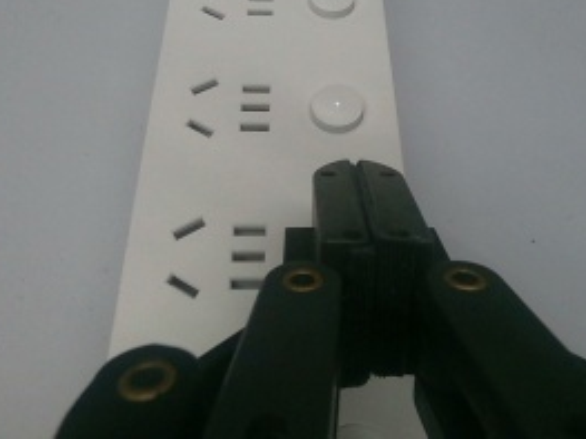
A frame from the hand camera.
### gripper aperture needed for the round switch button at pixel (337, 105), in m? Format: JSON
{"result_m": 0.015}

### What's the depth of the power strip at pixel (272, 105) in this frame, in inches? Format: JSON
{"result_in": 5.2}

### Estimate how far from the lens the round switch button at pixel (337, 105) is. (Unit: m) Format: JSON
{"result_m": 0.132}

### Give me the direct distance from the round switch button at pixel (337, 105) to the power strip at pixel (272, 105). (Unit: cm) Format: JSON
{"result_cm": 1.8}

